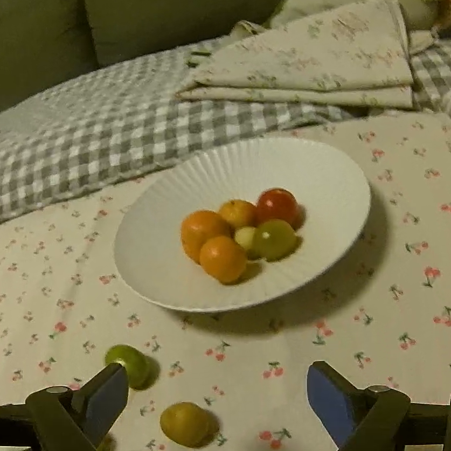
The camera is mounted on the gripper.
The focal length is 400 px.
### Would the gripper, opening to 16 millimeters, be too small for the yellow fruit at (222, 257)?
Yes.

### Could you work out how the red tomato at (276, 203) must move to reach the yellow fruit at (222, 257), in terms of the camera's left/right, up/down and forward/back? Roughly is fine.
43 millimeters to the left, then 44 millimeters down, then 35 millimeters back.

